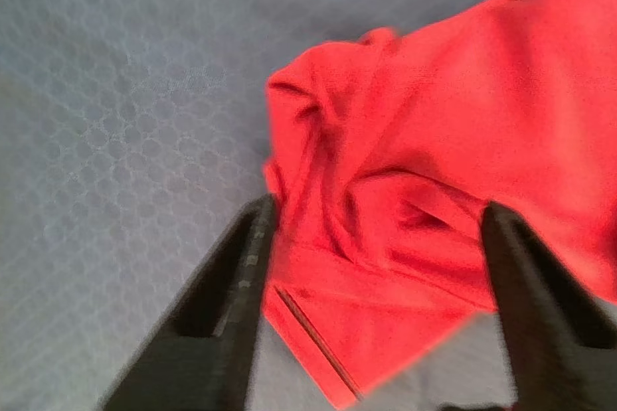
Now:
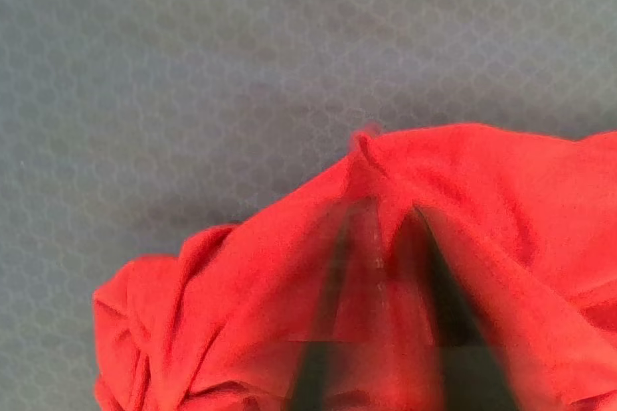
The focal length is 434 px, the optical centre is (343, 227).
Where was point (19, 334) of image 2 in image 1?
[187, 102]
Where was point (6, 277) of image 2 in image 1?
[182, 43]
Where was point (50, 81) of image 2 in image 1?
out of view
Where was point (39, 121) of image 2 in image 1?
out of view
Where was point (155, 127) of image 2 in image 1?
out of view
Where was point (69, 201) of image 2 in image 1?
out of view
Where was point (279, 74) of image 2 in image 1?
out of view
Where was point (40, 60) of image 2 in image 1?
out of view
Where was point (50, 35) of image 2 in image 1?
out of view
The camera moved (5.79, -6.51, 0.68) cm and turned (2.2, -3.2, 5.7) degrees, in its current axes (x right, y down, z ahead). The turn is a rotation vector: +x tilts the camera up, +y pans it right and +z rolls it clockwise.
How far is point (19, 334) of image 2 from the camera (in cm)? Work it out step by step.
In image 1: (187, 102)
Lens distortion: small
Corrected for the turn = (187, 102) rotated by (-2.2, 3.2, -5.7) degrees = (205, 136)
Shift in y = 136 - 334 = -198 px
Pixels from centre = 136 - 227 = -91 px
Depth = (focal length · move down - pixels from centre · move ahead) / shift = (434 · (-6.51) - (-91) · 0.68) / (-198) = (-2825.34 - (-61.88)) / (-198) = -2763.46 / (-198) = 14.0 cm
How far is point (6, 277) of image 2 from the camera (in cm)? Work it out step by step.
In image 1: (182, 43)
Lens distortion: small
Corrected for the turn = (182, 43) rotated by (-2.2, 3.2, -5.7) degrees = (195, 81)
Shift in y = 81 - 277 = -196 px
Pixels from centre = 81 - 227 = -146 px
Depth = (focal length · move down - pixels from centre · move ahead) / shift = (434 · (-6.51) - (-146) · 0.68) / (-196) = (-2825.34 - (-99.28)) / (-196) = -2726.06 / (-196) = 13.9 cm
